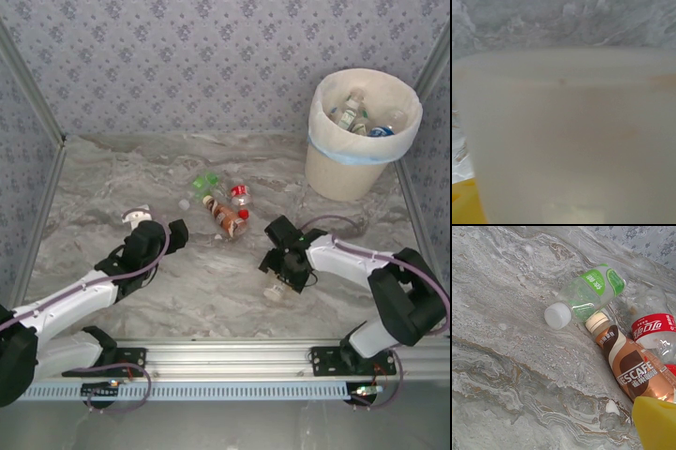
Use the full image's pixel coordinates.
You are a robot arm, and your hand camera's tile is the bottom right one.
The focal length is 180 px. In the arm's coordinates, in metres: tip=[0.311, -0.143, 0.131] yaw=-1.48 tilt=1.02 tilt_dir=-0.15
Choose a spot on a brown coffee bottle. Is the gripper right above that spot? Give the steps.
Brown coffee bottle: at (629, 366)
Where the gripper would land: (499, 425)
Offset right in the picture: about 0.146 m
Offset up in the picture: about 0.069 m
Picture right, in the arm's axes = (cos(yaw), sin(yaw)) = (cos(-1.48), sin(-1.48)) = (0.091, -0.996)
Picture up, in the arm's axes = (-sin(yaw), cos(yaw)) = (0.996, 0.091)
Move = offset right * picture right + offset up * picture up = 0.146 * (0.091, -0.996) + 0.069 * (0.996, 0.091) = (0.082, -0.139) m
New position = tip + move = (0.311, -0.143) + (0.082, -0.139) = (0.393, -0.282) m
Length of the move = sqrt(0.082^2 + (-0.139)^2) = 0.161 m
Lined up (within 0.02 m)? 0.161 >= 0.02, so no
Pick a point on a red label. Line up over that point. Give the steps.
Red label: at (655, 326)
Where the gripper would land: (499, 425)
Offset right in the picture: about 0.203 m
Offset up in the picture: about 0.134 m
Picture right, in the arm's axes = (cos(yaw), sin(yaw)) = (cos(-1.48), sin(-1.48)) = (0.091, -0.996)
Picture up, in the arm's axes = (-sin(yaw), cos(yaw)) = (0.996, 0.091)
Move = offset right * picture right + offset up * picture up = 0.203 * (0.091, -0.996) + 0.134 * (0.996, 0.091) = (0.152, -0.190) m
New position = tip + move = (0.311, -0.143) + (0.152, -0.190) = (0.463, -0.333) m
Length of the move = sqrt(0.152^2 + (-0.190)^2) = 0.243 m
Lined up to begin with (within 0.02 m)? 0.243 >= 0.02, so no
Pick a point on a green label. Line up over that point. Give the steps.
Green label: at (598, 282)
Where the gripper would land: (499, 425)
Offset right in the picture: about 0.106 m
Offset up in the picture: about 0.181 m
Picture right, in the arm's axes = (cos(yaw), sin(yaw)) = (cos(-1.48), sin(-1.48)) = (0.091, -0.996)
Picture up, in the arm's axes = (-sin(yaw), cos(yaw)) = (0.996, 0.091)
Move = offset right * picture right + offset up * picture up = 0.106 * (0.091, -0.996) + 0.181 * (0.996, 0.091) = (0.190, -0.089) m
New position = tip + move = (0.311, -0.143) + (0.190, -0.089) = (0.501, -0.232) m
Length of the move = sqrt(0.190^2 + (-0.089)^2) = 0.210 m
Lined up to begin with (within 0.02 m)? 0.210 >= 0.02, so no
